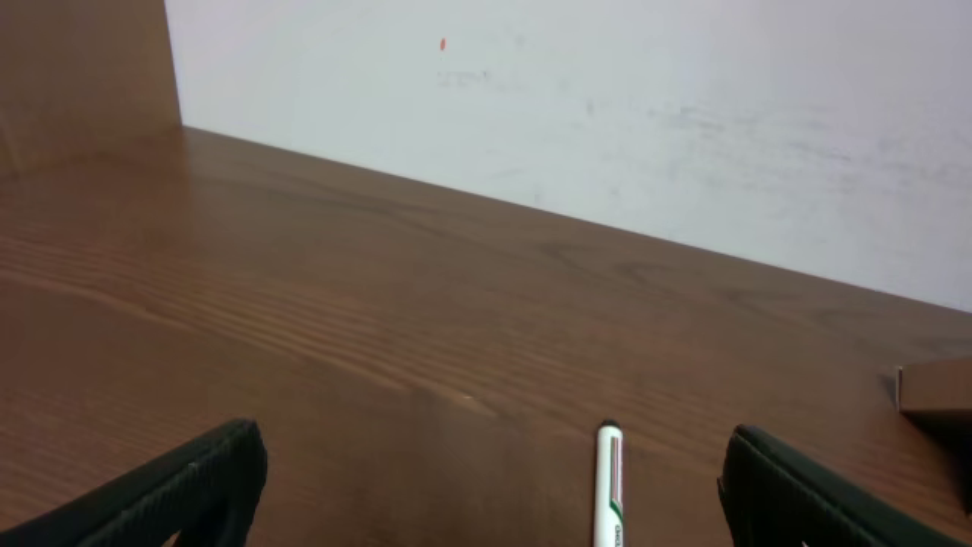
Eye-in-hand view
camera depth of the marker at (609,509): 10.3 inches
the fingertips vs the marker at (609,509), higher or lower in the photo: higher
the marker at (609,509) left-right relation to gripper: right
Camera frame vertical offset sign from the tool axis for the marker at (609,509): down
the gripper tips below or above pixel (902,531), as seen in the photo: above
